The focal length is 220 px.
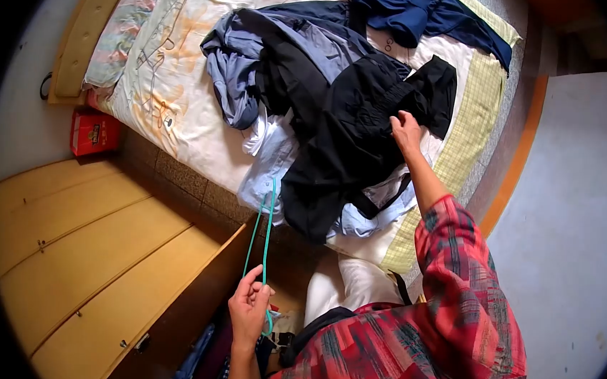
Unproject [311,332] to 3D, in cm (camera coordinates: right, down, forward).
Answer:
(1.2, 34.6, 45.1)

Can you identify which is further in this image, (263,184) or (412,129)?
(263,184)

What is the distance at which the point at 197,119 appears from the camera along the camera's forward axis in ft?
2.258

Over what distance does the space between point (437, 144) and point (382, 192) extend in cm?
25.0

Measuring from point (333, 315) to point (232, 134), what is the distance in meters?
0.610

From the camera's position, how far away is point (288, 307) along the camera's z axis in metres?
1.292

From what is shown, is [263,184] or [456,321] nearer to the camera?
[456,321]

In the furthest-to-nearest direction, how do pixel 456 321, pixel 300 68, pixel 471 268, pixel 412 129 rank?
1. pixel 300 68
2. pixel 412 129
3. pixel 471 268
4. pixel 456 321

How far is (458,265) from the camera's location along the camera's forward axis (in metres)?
0.221

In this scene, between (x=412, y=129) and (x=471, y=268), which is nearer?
(x=471, y=268)

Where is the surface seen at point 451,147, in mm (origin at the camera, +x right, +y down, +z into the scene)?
(473, -140, 579)

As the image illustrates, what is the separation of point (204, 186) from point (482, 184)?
1.752 m

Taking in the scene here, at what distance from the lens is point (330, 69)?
1.697 feet

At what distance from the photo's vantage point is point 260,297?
32.6 centimetres

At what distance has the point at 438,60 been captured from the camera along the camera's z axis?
50.8 centimetres

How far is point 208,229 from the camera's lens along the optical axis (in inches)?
50.47

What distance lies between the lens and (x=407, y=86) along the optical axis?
0.524 m

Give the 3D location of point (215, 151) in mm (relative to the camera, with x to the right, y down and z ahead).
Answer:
(-304, -130, 707)

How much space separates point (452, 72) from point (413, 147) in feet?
1.264

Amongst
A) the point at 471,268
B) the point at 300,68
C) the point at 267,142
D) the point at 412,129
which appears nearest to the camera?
the point at 471,268

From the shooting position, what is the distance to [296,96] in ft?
1.702

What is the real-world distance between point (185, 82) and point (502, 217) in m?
1.698

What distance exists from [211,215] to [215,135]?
30.90 inches
